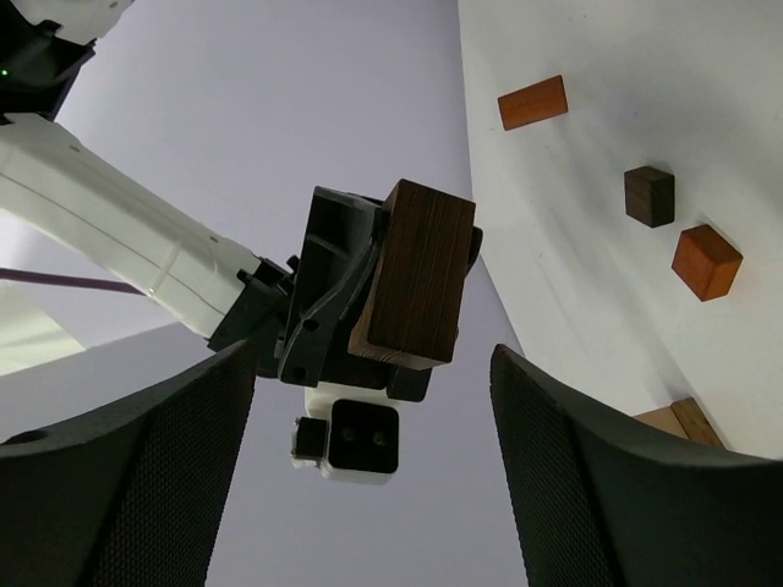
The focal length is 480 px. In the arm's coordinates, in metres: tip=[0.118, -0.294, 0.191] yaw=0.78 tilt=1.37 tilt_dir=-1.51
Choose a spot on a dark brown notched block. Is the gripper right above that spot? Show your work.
Dark brown notched block: at (406, 327)
Where the gripper would land: right of the image
Gap right in the image ≈ -0.002 m
Gap up in the image ≈ -0.012 m
Image right, in the arm's axes = (cos(yaw), sin(yaw)) = (cos(0.78), sin(0.78)) = (0.711, 0.703)
Image up, in the arm's axes = (-sin(yaw), cos(yaw)) = (-0.703, 0.711)
Move = gap right * image right + gap up * image up = -0.002 * (0.711, 0.703) + (-0.012) * (-0.703, 0.711) = (0.007, -0.010) m
New position = tip + move = (0.118, -0.294) + (0.007, -0.010) = (0.125, -0.304) m
Length of the move = sqrt(0.007^2 + (-0.010)^2) = 0.012 m
Lined up (within 0.02 m)? 0.012 < 0.02, so yes
